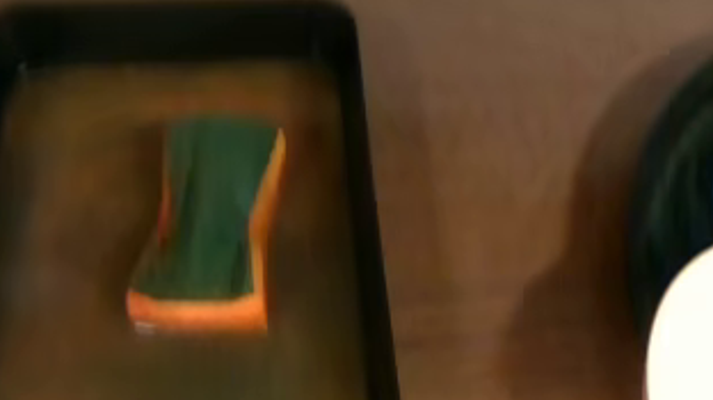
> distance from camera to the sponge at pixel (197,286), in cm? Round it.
I'd say 29cm.
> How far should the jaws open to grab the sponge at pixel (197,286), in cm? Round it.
That'd be about 5cm.
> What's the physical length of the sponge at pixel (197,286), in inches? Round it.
It's about 4in long.
